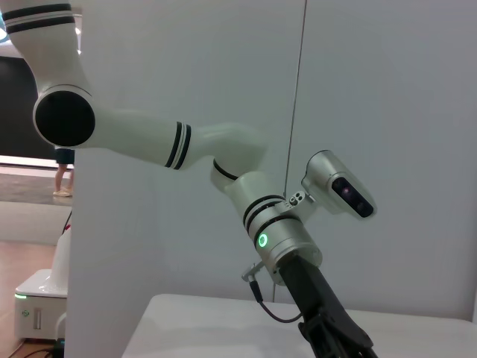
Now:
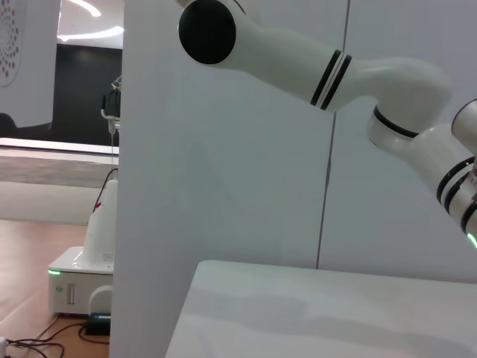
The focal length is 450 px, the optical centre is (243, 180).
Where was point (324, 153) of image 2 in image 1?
[279, 186]
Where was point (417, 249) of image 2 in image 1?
[371, 281]
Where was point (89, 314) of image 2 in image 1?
[56, 339]
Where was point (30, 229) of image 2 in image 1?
[0, 249]
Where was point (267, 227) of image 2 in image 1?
[224, 260]
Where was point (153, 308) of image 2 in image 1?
[107, 342]
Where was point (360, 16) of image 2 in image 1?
[312, 54]
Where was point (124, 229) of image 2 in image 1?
[77, 262]
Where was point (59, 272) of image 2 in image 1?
[26, 296]
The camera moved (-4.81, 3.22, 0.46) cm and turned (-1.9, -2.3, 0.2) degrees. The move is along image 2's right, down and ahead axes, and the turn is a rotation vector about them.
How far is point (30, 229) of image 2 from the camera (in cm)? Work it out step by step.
In image 1: (0, 249)
Lens distortion: small
With the camera's turn undone = (0, 249) rotated by (1.9, 2.3, -0.2) degrees = (24, 233)
Disparity in x = 24 - 30 = -6 px, too small to triangulate
Estimated depth ≈ 356.5 cm
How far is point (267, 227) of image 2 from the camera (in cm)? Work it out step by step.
In image 1: (224, 260)
Lens distortion: small
With the camera's turn undone = (224, 260) rotated by (1.9, 2.3, -0.2) degrees = (242, 245)
Disparity in x = 242 - 267 = -25 px
Pixels from centre = 242 - 243 = -1 px
Depth = (focal length · move right - pixels from centre · move ahead) / disparity = (450 · (-4.81) - (-1) · 0.46) / (-25) = (-2164.5 - (-0.46)) / (-25) = -2164.04 / (-25) = 86.6 cm
